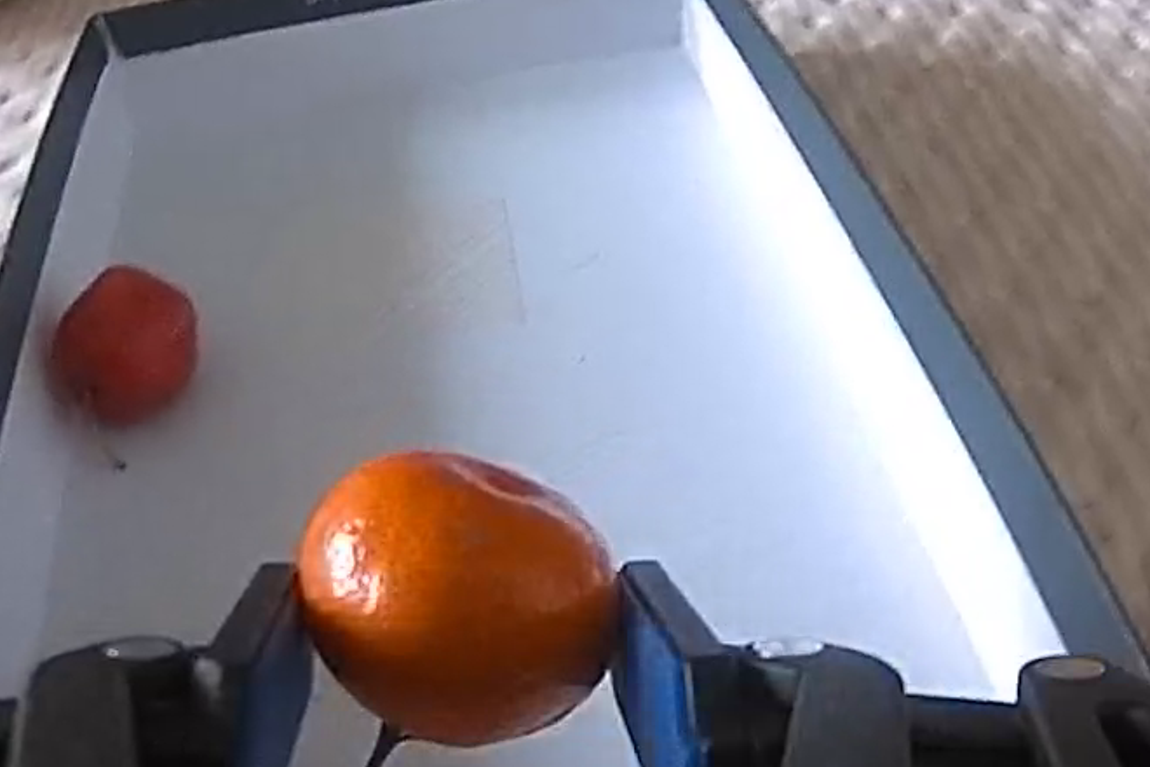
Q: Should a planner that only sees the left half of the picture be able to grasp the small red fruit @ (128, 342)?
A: Yes.
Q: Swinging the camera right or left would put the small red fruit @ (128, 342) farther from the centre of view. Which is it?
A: Right.
